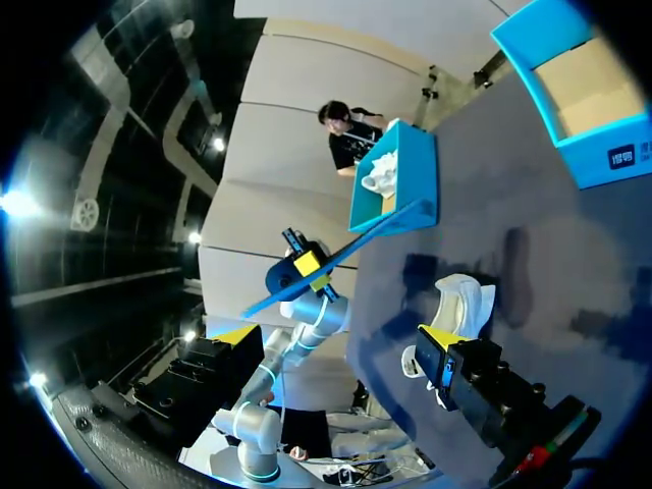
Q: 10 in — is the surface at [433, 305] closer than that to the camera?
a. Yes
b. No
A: b
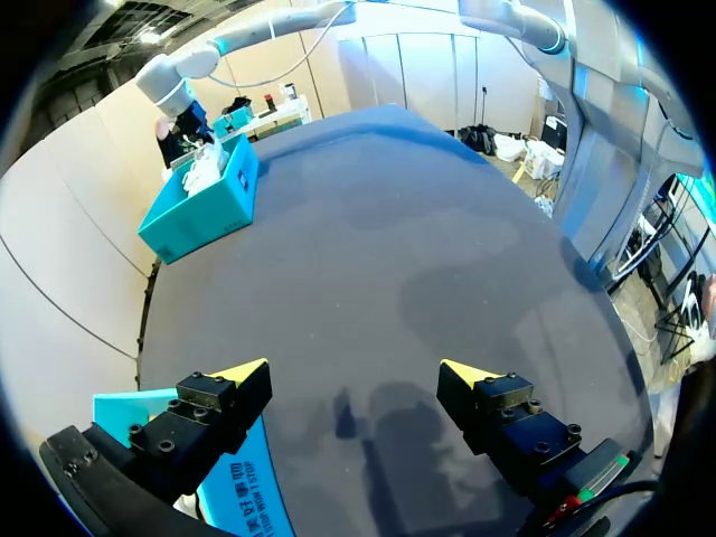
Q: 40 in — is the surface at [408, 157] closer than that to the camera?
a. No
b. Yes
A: b
